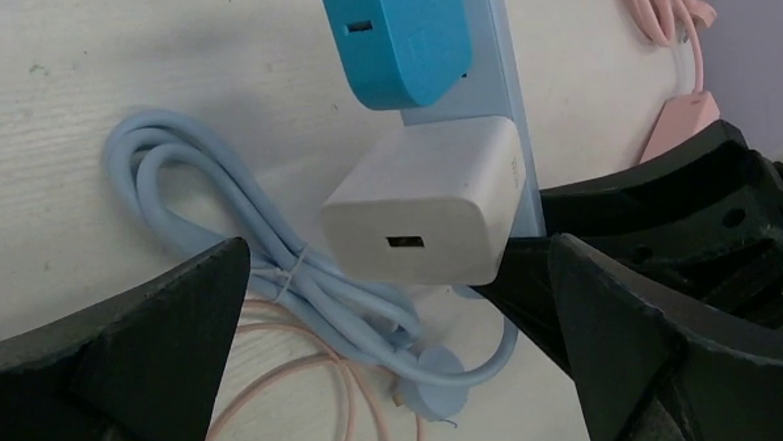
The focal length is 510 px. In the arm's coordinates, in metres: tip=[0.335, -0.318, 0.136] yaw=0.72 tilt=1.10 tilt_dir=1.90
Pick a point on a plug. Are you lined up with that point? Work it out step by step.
Plug: at (424, 209)
Spot straight below the gripper: (399, 244)
Offset right in the image: about 0.000 m
Offset up in the image: about 0.011 m
Image right, in the arm's axes = (cos(yaw), sin(yaw)) = (cos(0.72), sin(0.72)) = (0.752, 0.659)
Image up, in the arm's axes = (-sin(yaw), cos(yaw)) = (-0.659, 0.752)
Move = offset right * image right + offset up * image up = 0.000 * (0.752, 0.659) + 0.011 * (-0.659, 0.752) = (-0.007, 0.008) m
Goal = tip + move = (0.335, -0.318) + (-0.007, 0.008) = (0.328, -0.310) m
Distance to move = sqrt((-0.007)^2 + 0.008^2) = 0.011 m
Lined up (within 0.02 m)? 0.011 < 0.02, so yes
